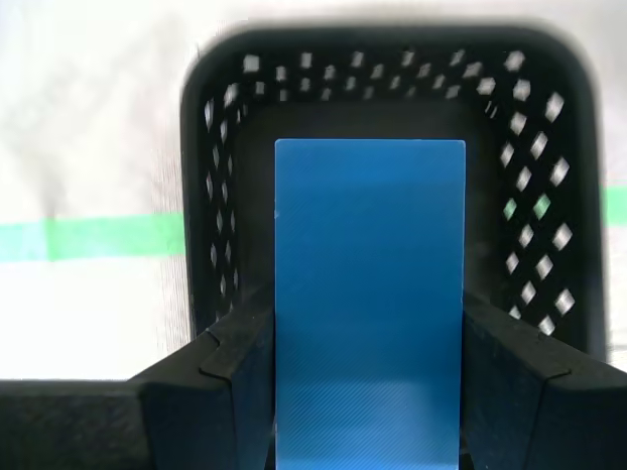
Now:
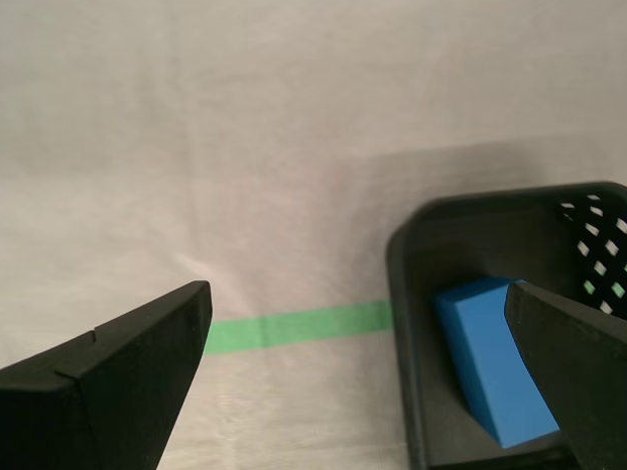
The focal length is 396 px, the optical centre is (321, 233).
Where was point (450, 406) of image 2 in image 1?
hidden
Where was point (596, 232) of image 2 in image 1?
[522, 128]
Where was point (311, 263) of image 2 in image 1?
[127, 152]
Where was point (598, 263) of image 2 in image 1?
[523, 172]
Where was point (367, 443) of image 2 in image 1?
hidden
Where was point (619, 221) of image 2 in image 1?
[549, 101]
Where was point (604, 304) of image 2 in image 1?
[524, 231]
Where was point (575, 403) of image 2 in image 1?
on the gripper
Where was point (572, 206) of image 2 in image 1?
[491, 85]
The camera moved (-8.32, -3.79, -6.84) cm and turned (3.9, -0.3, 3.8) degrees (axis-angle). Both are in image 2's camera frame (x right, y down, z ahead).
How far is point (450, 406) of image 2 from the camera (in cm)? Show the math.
Same point in image 1: hidden, so can't triangulate
Depth by eye: about 24.8 cm
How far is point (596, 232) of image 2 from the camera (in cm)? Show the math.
Same point in image 1: (522, 128)
Lens distortion: small
With the camera's turn undone = (522, 128) rotated by (-3.9, 0.3, -3.8) degrees = (515, 143)
Parallax in y = 143 - 232 = -89 px
Pixels from centre = 143 - 233 = -90 px
Depth = (focal length * move down - pixels from centre * move ahead) / parallax = (396 * (-3.79) - (-90) * (-6.84)) / (-89) = (-1500.84 - 615.6) / (-89) = -2116.44 / (-89) = 23.8 cm
